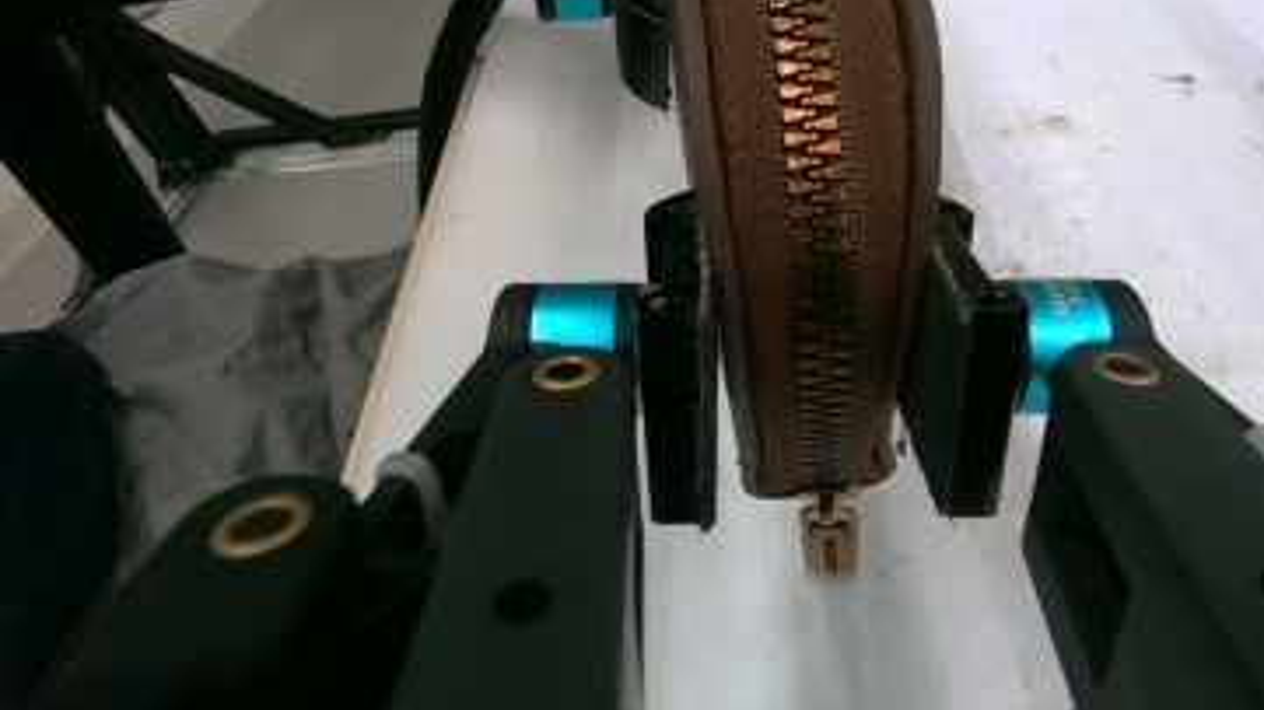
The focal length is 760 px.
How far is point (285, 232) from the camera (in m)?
1.402
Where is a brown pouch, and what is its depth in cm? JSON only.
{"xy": [800, 8], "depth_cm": 8.5}
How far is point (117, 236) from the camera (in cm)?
40.7
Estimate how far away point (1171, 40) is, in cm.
27.5
